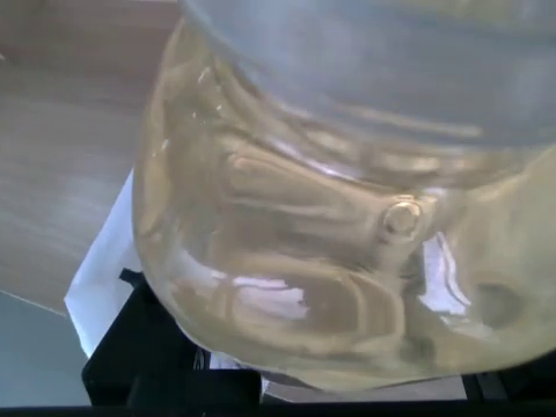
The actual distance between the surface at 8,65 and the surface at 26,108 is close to 125 mm.
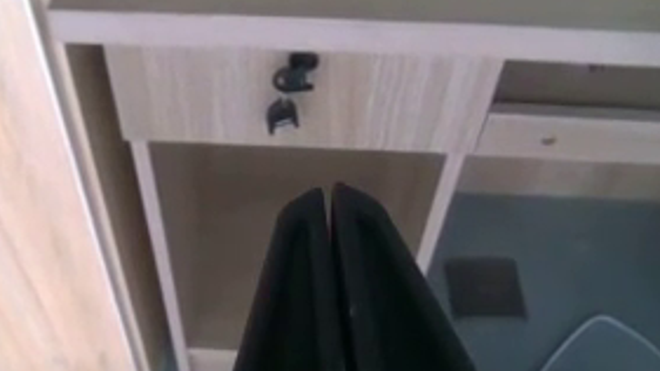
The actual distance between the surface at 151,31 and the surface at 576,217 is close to 1005 mm.
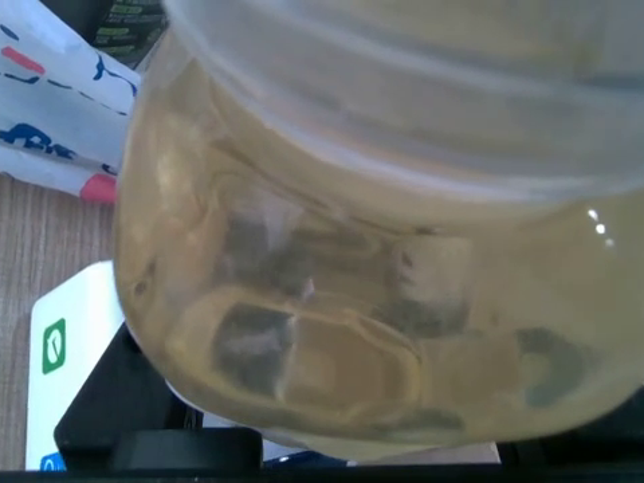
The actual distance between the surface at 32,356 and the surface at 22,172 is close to 78 mm.
